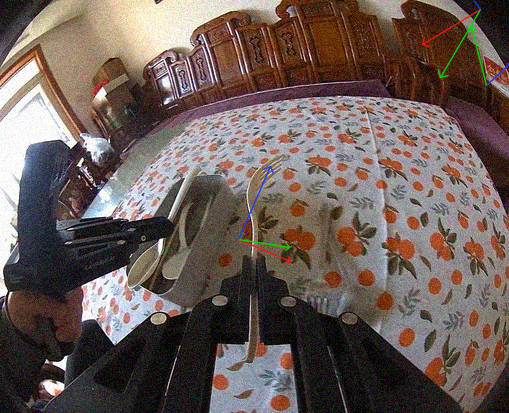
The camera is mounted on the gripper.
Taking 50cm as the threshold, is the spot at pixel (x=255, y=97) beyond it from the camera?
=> yes
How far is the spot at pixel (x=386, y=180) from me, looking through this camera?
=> Roughly 26.3cm from the viewpoint.
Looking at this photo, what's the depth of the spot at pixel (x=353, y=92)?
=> Looks like 73.7cm.
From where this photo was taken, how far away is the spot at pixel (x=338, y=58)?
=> I'd estimate 80.7cm.
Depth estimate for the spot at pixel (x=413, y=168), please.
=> Roughly 25.5cm.
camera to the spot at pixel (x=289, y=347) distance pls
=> Somewhere near 17.5cm.
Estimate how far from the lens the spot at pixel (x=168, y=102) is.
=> The camera is 153.2cm from the spot at pixel (x=168, y=102).
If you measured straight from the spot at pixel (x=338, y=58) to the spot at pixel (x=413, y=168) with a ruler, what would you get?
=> My estimate is 103.0cm.
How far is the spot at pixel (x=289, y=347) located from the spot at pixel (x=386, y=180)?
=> It's about 28.2cm.
